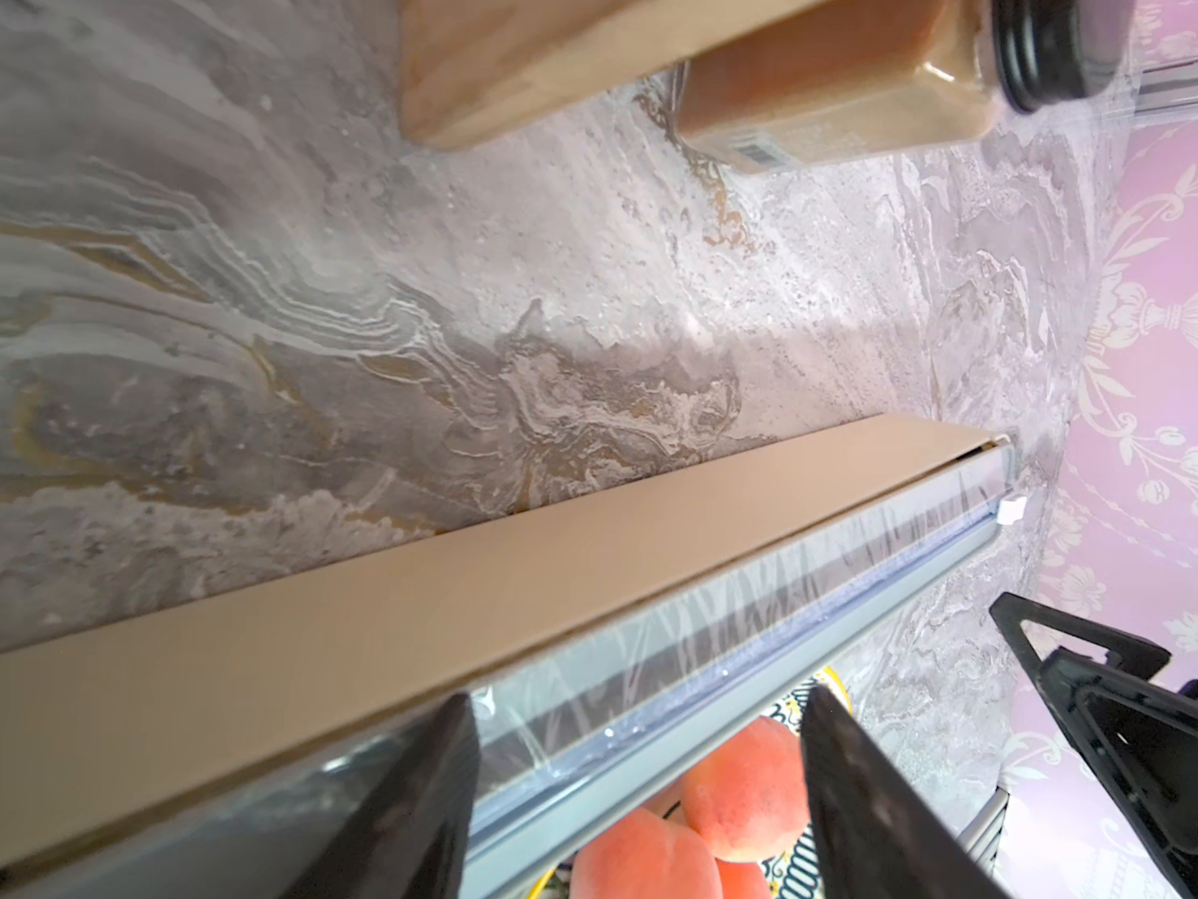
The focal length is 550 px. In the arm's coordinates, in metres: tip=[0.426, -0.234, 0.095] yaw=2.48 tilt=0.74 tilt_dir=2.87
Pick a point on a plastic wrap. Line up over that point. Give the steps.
Plastic wrap: at (607, 710)
Where the gripper would land: (581, 659)
Offset right in the picture ≈ 0.005 m
Offset up in the picture ≈ -0.013 m
Picture right, in the arm's axes = (cos(yaw), sin(yaw)) = (cos(2.48), sin(2.48)) = (-0.789, 0.614)
Picture up, in the arm's axes = (-sin(yaw), cos(yaw)) = (-0.614, -0.789)
Move = offset right · picture right + offset up · picture up = 0.005 · (-0.789, 0.614) + (-0.013) · (-0.614, -0.789) = (0.004, 0.013) m
New position = tip + move = (0.426, -0.234) + (0.004, 0.013) = (0.430, -0.221) m
Length of the move = √(0.004² + 0.013²) = 0.014 m
Lined up before the move (within 0.02 m)? 0.014 < 0.02, so yes
